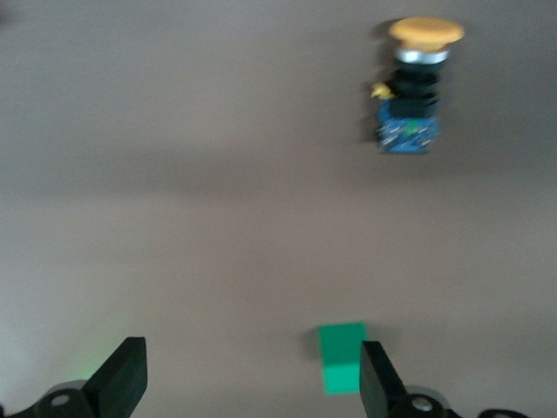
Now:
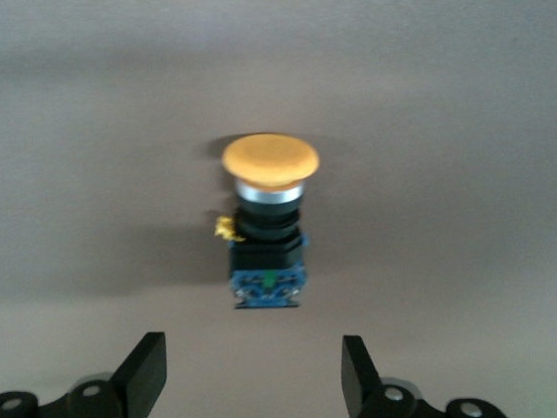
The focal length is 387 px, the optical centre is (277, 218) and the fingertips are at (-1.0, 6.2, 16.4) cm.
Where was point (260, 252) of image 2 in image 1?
[408, 104]
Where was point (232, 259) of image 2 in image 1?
[385, 112]
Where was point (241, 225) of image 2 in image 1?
[396, 84]
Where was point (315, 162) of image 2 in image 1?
[462, 32]
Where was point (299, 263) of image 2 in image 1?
[434, 117]
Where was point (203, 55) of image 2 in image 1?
out of view
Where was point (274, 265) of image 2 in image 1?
[417, 115]
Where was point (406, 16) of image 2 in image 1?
out of view
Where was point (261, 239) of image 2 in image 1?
[410, 94]
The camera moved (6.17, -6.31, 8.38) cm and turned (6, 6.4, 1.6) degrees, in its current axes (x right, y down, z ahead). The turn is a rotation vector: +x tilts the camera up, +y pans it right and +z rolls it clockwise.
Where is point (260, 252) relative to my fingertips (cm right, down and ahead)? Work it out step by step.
Same point in image 1: (408, 104)
Lens distortion: small
With the camera's turn undone = (408, 104) rotated by (-6, -6.4, -1.6) degrees = (356, 147)
Parallax in y = 147 - 252 = -105 px
Pixels from centre = 147 - 218 = -71 px
Depth = (focal length * move down - pixels from centre * move ahead) / parallax = (387 * (-6.31) - (-71) * 8.38) / (-105) = (-2441.97 - (-594.98)) / (-105) = -1846.99 / (-105) = 17.6 cm
Right of the camera = (x - centre x) * depth / focal length = (260 - 277) * 17.6 / 387 = -0.8 cm
Down from the camera = (y - centre y) * depth / focal length = (252 - 218) * 17.6 / 387 = 1.5 cm
From the fingertips = (right, down, depth) - fingertips = (-0.8, 1.5, 17.6) - (-1.0, 6.2, 16.4) = (0.2, -4.7, 1.2) cm
Between the fingers? no
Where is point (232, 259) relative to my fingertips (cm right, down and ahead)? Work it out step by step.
Same point in image 1: (385, 112)
Lens distortion: small
With the camera's turn undone = (385, 112) rotated by (-6, -6.4, -1.6) degrees = (335, 154)
Parallax in y = 154 - 259 = -105 px
Pixels from centre = 154 - 218 = -64 px
Depth = (focal length * move down - pixels from centre * move ahead) / parallax = (387 * (-6.31) - (-64) * 8.38) / (-105) = (-2441.97 - (-536.32)) / (-105) = -1905.65 / (-105) = 18.1 cm
Right of the camera = (x - centre x) * depth / focal length = (232 - 277) * 18.1 / 387 = -2.1 cm
Down from the camera = (y - centre y) * depth / focal length = (259 - 218) * 18.1 / 387 = 1.9 cm
From the fingertips = (right, down, depth) - fingertips = (-2.1, 1.9, 18.1) - (-1.0, 6.2, 16.4) = (-1.1, -4.3, 1.7) cm
Between the fingers? no
